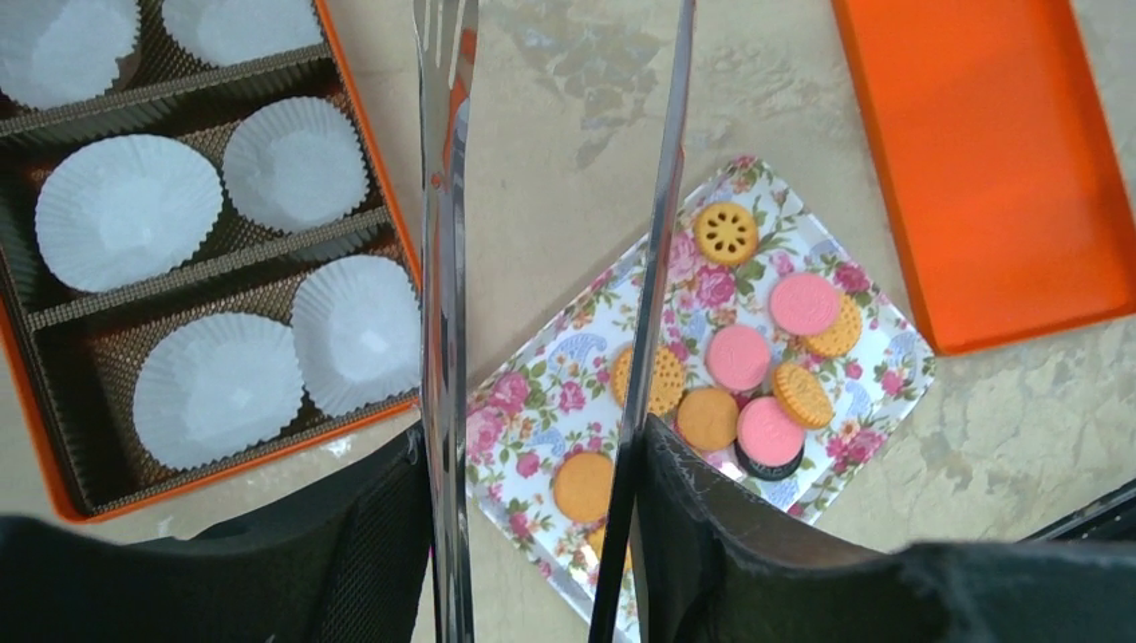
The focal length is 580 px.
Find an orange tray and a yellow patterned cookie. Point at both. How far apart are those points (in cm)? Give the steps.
Orange tray: at (975, 90), depth: about 45.2 cm
Yellow patterned cookie: at (807, 405), depth: about 36.3 cm
Difference across the image: about 29.3 cm
Depth difference = 45.2 - 36.3 = 8.9 cm
Straight-line distance = sqrt(difference across the image^2 + depth difference^2) = sqrt(29.3^2 + 8.9^2) = 30.6 cm
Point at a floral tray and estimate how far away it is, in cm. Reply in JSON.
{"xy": [541, 407], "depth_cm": 36.7}
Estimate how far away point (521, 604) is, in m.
0.354
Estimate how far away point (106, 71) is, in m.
0.323
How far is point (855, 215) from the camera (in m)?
0.423
